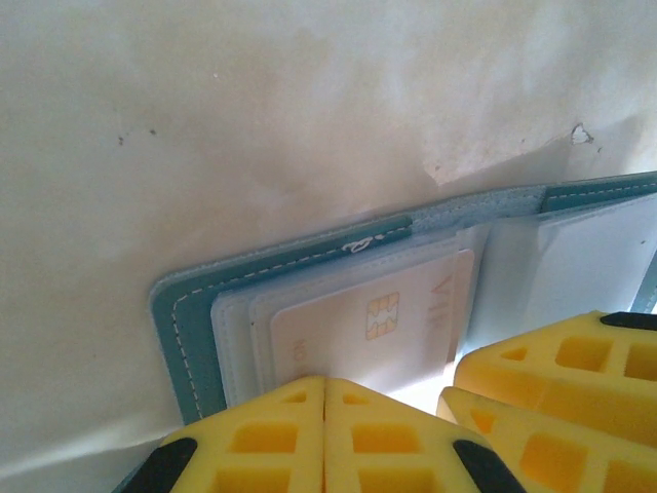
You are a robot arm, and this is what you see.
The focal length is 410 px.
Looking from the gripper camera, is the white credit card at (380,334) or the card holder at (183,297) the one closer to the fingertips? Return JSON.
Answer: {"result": "white credit card"}
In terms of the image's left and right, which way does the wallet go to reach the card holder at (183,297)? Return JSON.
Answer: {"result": "left"}
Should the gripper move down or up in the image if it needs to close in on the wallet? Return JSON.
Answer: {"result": "up"}
